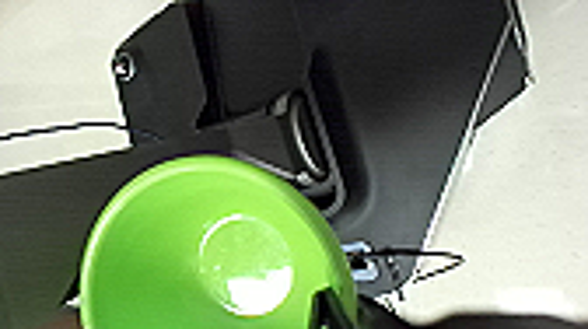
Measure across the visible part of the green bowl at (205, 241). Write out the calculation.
Physical size: about 11.8 cm
Endpoints: (89, 241), (337, 241)
Size in the image = 337 - 89 = 248 px
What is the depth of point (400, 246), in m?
0.391
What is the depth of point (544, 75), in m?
0.557
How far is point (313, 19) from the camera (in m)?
0.417
